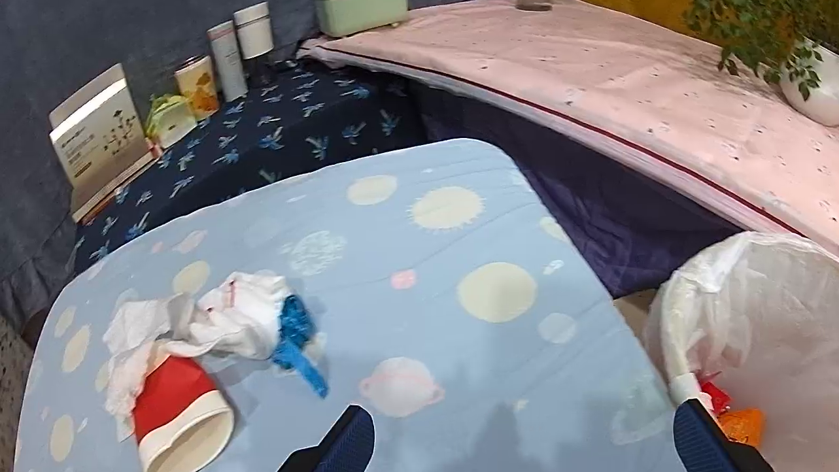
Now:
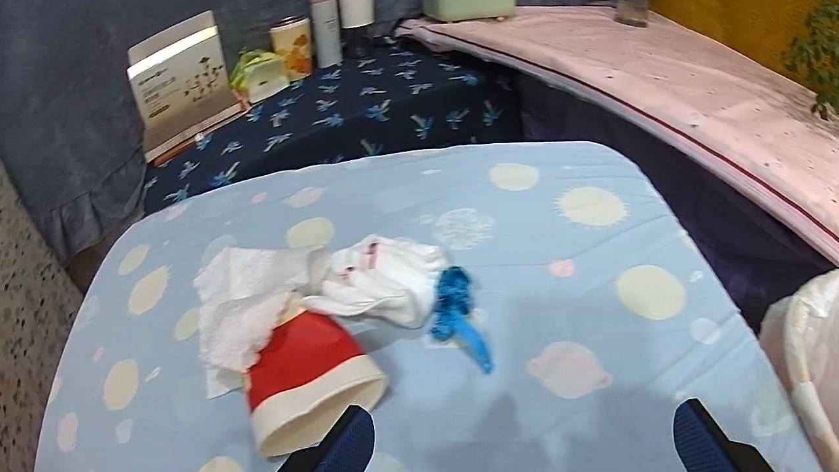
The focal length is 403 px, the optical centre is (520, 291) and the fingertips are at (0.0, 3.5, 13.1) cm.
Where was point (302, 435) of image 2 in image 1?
[168, 464]
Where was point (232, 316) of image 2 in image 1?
[119, 367]
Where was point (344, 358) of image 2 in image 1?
[199, 395]
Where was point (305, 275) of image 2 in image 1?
[168, 322]
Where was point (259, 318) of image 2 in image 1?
[135, 366]
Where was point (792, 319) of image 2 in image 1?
[670, 301]
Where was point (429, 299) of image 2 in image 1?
[275, 330]
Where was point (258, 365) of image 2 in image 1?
[136, 408]
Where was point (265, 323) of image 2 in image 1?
[139, 371]
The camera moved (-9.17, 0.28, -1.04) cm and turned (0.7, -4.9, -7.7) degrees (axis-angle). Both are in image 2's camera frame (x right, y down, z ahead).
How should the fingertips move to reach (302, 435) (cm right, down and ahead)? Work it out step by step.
In image 1: (168, 464)
Lens distortion: too large to triangulate
Depth ≈ 19.3 cm
Right of the camera ≈ -12.3 cm
Down from the camera ≈ 8.1 cm
From the fingertips = (right, down, depth) - fingertips = (-12.3, 8.1, 19.3) - (0.0, 3.5, 13.1) = (-12.3, 4.6, 6.2) cm
Is that point where the fingertips would close? no
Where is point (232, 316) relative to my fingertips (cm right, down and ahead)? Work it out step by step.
In image 1: (119, 367)
Lens distortion: too large to triangulate
Depth ≈ 20.6 cm
Right of the camera ≈ -18.1 cm
Down from the camera ≈ 1.6 cm
From the fingertips = (right, down, depth) - fingertips = (-18.1, 1.6, 20.6) - (0.0, 3.5, 13.1) = (-18.1, -1.9, 7.5) cm
Is that point where the fingertips would close? no
